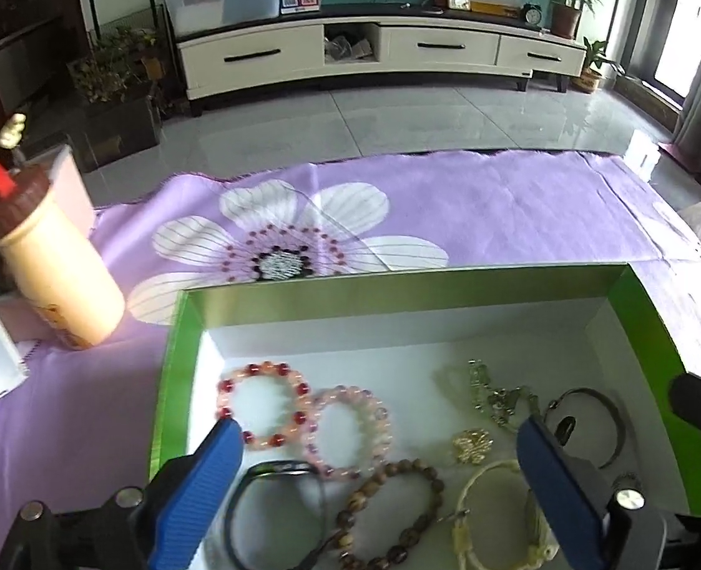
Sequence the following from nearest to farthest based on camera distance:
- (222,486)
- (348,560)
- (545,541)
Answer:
(222,486) → (545,541) → (348,560)

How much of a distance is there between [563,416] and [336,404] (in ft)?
0.483

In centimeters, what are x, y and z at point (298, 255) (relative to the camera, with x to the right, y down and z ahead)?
(-4.3, -2.5, 31.2)

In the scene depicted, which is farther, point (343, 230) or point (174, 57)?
point (174, 57)

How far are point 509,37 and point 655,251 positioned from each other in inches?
67.56

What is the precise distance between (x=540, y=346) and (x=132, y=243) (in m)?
0.370

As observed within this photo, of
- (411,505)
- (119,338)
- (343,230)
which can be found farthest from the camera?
(343,230)

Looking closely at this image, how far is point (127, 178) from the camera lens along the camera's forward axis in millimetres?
1262

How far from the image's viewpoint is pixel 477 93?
1667mm

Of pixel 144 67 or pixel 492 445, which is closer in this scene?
pixel 492 445

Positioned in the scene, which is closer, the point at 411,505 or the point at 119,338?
the point at 411,505

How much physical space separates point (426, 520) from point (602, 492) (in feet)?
0.446

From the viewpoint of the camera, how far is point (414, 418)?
8.57 inches

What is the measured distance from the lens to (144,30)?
49.39 inches

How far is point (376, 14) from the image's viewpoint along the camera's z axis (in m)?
1.341

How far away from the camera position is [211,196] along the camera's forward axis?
0.371 m

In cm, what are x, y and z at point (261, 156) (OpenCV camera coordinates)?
(-31.7, -45.4, 127.7)

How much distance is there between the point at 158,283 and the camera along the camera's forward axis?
0.972 ft

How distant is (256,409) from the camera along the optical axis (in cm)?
22.2

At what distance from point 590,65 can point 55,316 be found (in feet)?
8.858

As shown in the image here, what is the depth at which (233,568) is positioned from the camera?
15.9 cm

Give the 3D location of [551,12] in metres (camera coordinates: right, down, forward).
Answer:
(1.095, -1.603, 1.557)

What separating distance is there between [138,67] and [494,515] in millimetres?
1898
